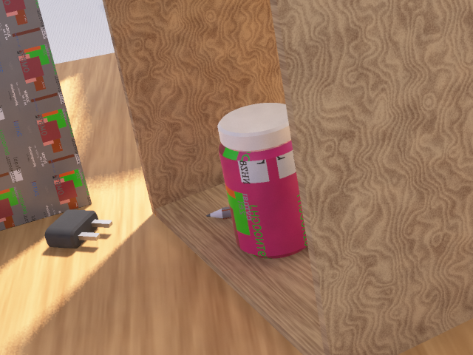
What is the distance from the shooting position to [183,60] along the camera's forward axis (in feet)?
2.50

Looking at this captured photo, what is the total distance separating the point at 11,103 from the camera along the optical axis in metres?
0.78

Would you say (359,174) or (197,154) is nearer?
(359,174)

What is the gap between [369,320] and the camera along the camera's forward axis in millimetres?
548

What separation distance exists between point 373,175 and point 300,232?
170 millimetres

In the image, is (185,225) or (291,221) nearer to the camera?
(291,221)

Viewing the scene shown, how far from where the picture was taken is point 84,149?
3.185 ft

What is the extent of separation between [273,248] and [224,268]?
4.1 centimetres

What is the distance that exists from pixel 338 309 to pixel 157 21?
1.044ft

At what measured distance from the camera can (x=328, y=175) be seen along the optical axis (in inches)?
19.60

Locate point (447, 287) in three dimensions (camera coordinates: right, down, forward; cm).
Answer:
(13.4, 6.9, 56.9)

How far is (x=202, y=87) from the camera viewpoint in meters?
0.78

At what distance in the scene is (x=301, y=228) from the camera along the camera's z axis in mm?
674

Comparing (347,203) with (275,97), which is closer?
(347,203)

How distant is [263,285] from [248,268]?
0.094 feet

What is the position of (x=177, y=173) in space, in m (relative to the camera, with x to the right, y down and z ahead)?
(-0.053, -0.004, 0.794)

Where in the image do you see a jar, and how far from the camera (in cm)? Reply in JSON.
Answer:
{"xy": [261, 180], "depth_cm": 65.0}

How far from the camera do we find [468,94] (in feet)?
1.72
